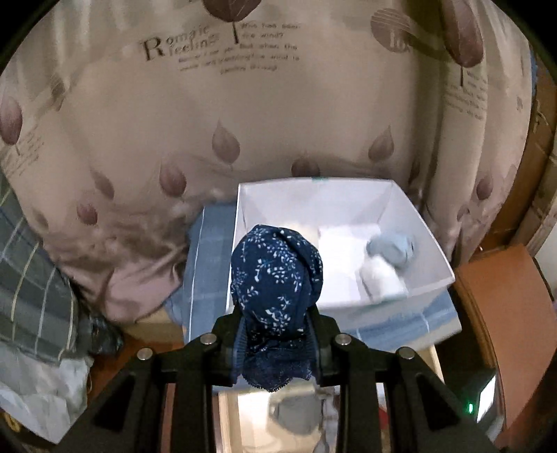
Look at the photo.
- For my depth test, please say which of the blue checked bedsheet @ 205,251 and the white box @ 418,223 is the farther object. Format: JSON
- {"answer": "blue checked bedsheet"}
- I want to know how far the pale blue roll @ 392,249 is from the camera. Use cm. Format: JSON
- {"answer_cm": 30.9}
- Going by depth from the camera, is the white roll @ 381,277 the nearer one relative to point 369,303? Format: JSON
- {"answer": false}
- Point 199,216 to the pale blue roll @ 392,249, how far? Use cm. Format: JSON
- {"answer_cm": 41.8}
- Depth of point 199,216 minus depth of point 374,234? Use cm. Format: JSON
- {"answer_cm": 7.9}
